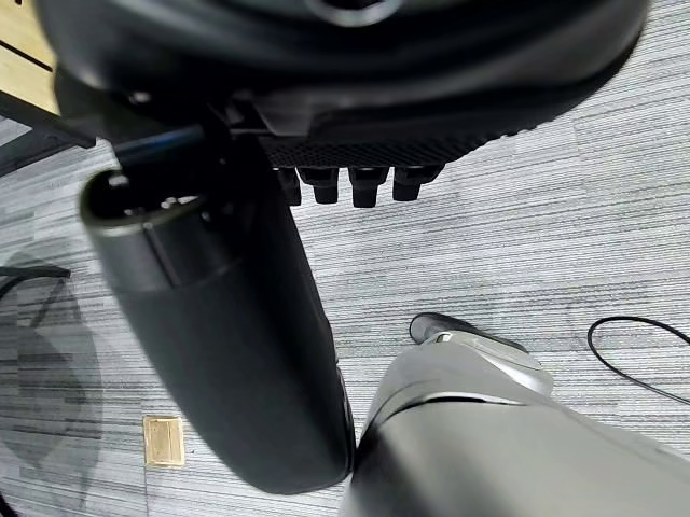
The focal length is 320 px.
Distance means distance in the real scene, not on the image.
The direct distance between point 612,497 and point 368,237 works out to 58 cm.
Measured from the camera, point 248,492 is 68 cm away.
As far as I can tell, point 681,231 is 50 cm from the camera.
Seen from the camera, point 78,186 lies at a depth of 87 cm.
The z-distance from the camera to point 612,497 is 7 cm.
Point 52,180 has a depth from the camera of 91 cm.
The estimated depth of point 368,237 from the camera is 64 cm.
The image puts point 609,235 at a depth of 53 cm.
